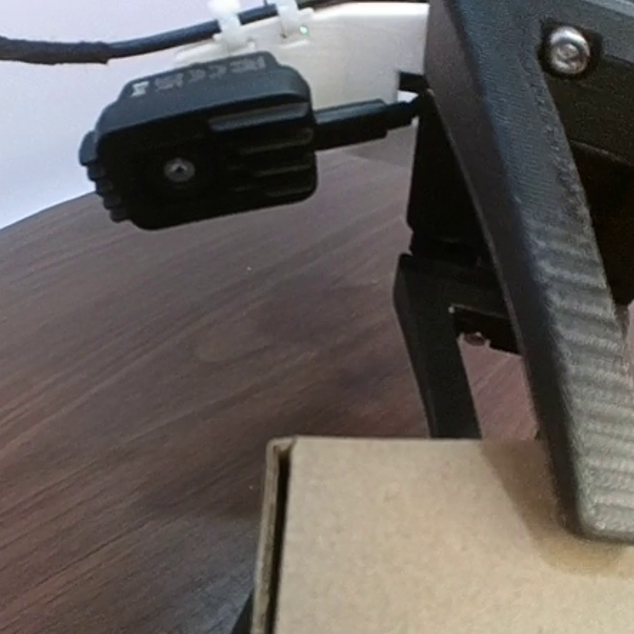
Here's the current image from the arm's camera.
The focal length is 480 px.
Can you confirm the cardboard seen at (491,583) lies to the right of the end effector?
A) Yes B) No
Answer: A)
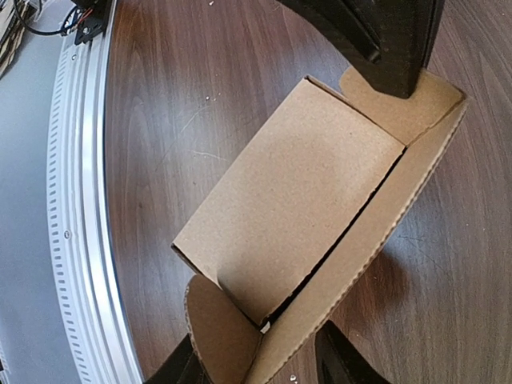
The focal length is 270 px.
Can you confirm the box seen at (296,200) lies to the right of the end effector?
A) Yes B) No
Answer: A)
